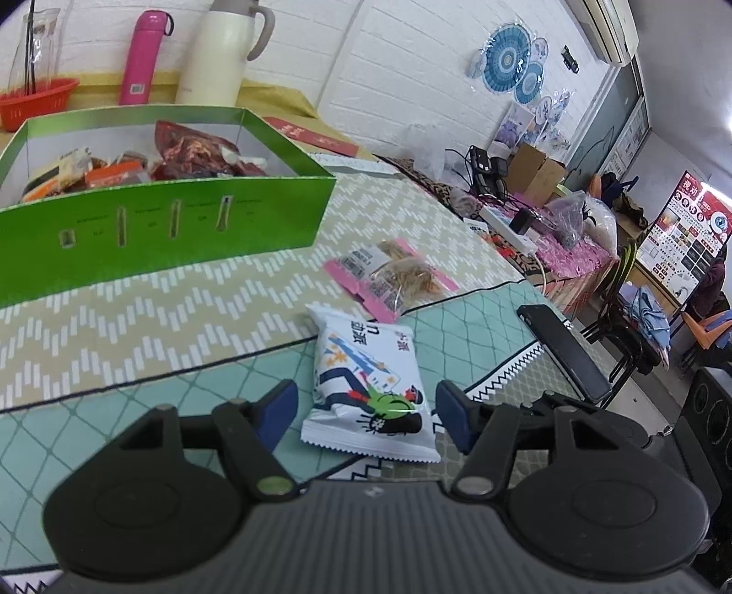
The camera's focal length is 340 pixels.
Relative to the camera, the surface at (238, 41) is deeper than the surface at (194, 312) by 9.9 inches.
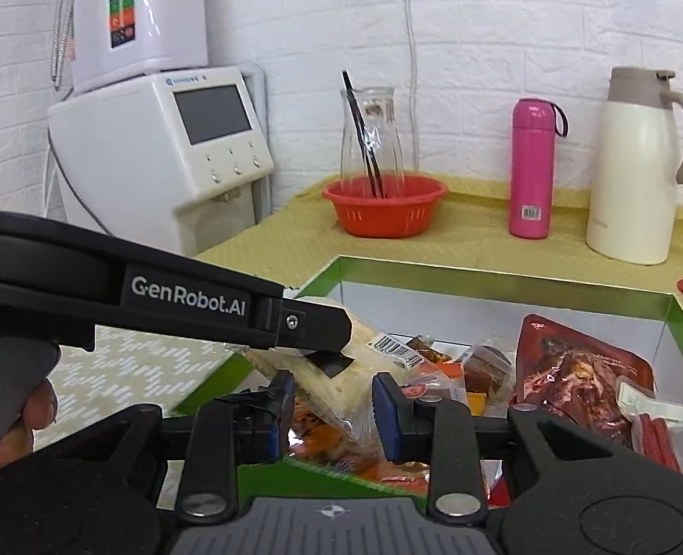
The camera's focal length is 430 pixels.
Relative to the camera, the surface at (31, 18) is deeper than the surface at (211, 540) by 24.7 inches.
